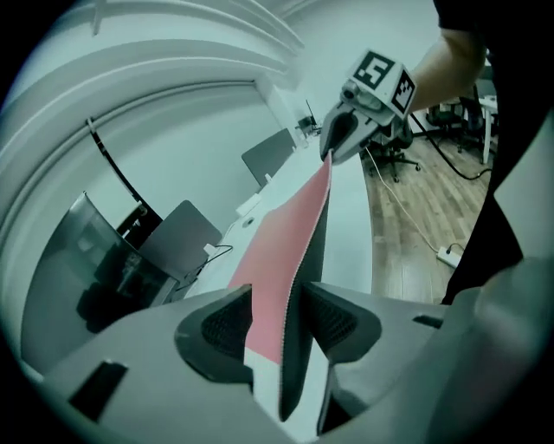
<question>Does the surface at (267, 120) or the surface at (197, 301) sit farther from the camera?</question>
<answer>surface at (267, 120)</answer>
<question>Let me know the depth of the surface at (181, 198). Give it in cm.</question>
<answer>68</answer>
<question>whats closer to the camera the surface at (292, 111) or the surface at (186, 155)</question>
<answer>surface at (186, 155)</answer>
